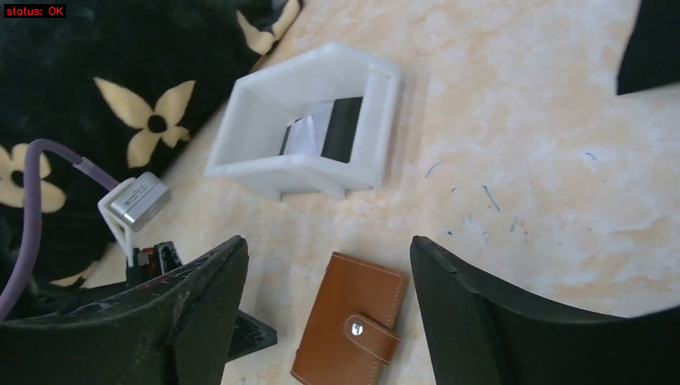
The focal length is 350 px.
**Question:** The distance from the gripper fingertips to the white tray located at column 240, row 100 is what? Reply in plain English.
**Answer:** I estimate 11.0 inches.

